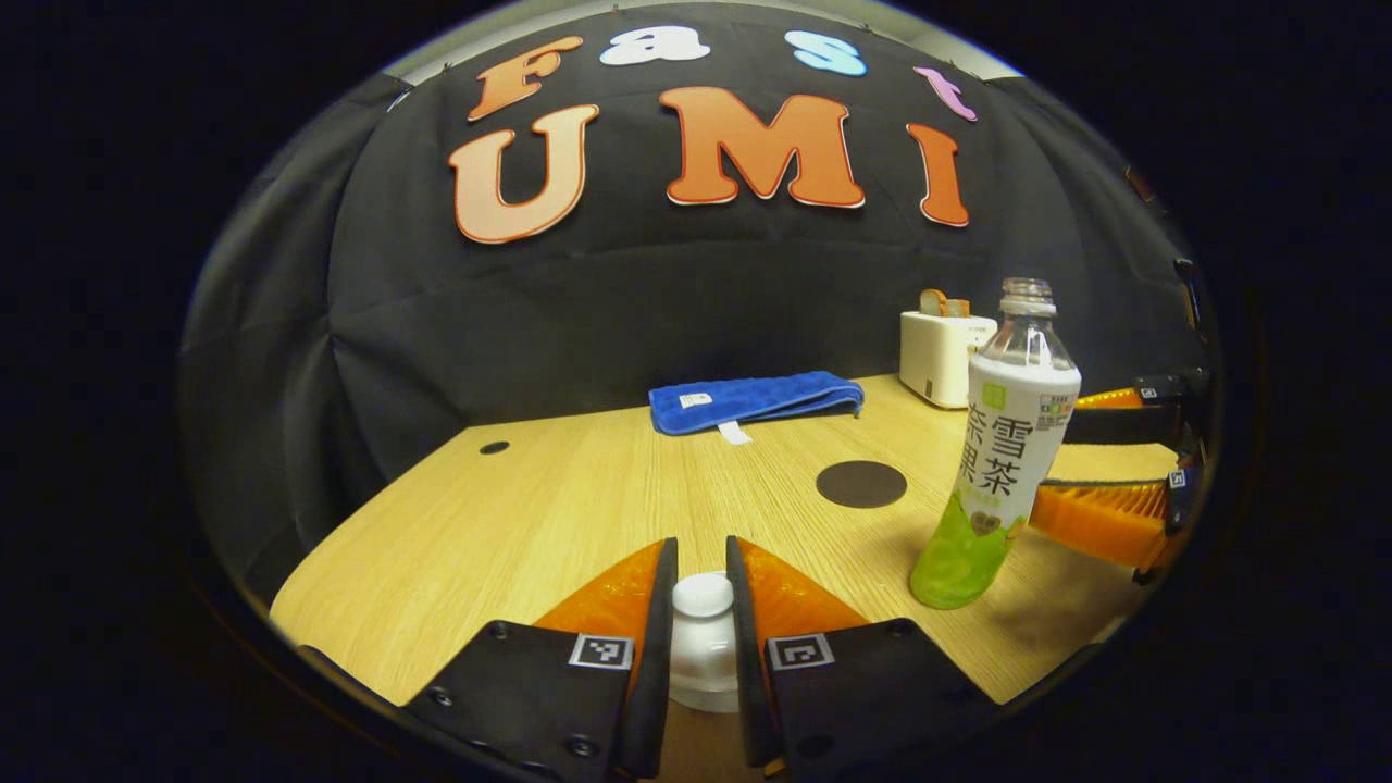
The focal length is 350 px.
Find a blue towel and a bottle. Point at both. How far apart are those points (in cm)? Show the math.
Blue towel: at (752, 398), depth ≈ 57.8 cm
Bottle: at (979, 520), depth ≈ 12.4 cm
Gap in the image plane ≈ 8.9 cm
Depth gap = 57.8 − 12.4 = 45.4 cm
Straight-line distance = √(gap in the image plane² + depth gap²) = √(8.9² + 45.4²) = 46.3 cm
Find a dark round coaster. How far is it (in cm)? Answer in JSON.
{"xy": [862, 485], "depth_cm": 32.4}
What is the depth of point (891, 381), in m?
0.633
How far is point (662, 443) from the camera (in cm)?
51.9
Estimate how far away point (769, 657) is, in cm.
6.4
